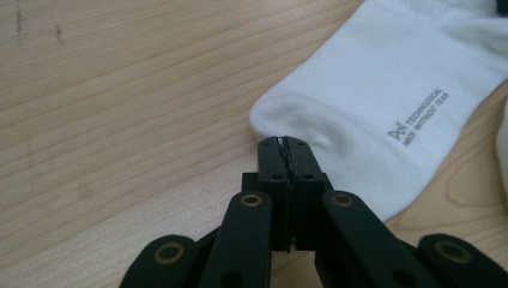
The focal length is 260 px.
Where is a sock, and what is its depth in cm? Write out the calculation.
Location: (378, 100)
Edges: (333, 36), (459, 131)
Size in pixels = sqrt((459 - 333)^2 + (131 - 36)^2) = 158 px
Real size ≈ 8.0 cm
Distance from the camera = focal length * real size / size in pixels = 260 * 8.0 / 158 = 13.2 cm
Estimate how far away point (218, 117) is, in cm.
12.9
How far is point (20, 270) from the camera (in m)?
0.102
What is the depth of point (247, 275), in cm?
4.7
